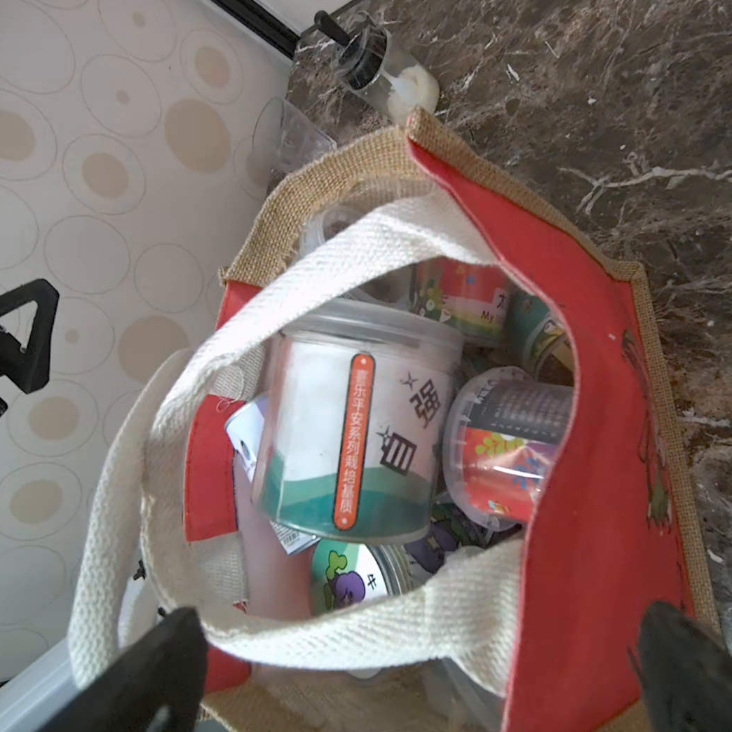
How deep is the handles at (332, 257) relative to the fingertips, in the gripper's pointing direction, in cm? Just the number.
8.9
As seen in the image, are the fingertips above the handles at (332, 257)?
no
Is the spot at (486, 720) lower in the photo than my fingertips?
yes
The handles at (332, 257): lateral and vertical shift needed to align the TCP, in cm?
left by 3.0, up by 4.7
